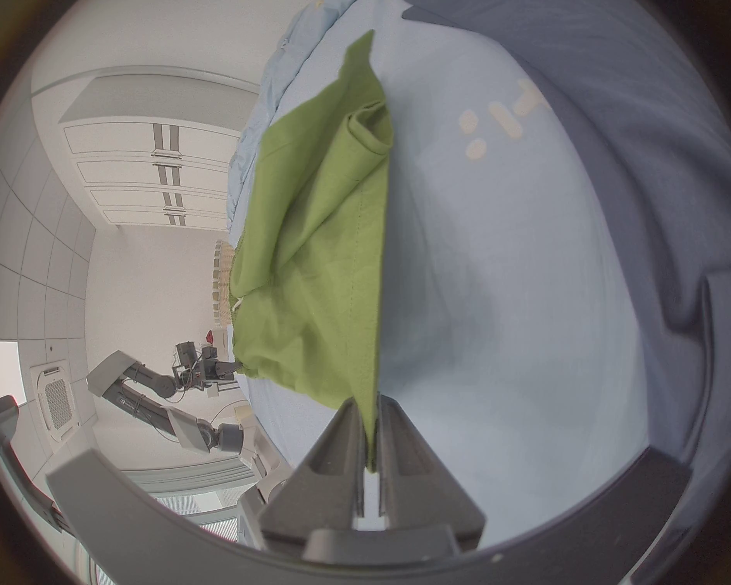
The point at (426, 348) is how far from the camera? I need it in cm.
10 cm

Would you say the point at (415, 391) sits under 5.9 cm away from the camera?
no

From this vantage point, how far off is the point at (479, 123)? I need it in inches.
3 in

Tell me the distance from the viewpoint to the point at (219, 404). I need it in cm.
261 cm

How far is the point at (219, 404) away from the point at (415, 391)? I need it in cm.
396 cm

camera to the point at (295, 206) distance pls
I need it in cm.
14 cm

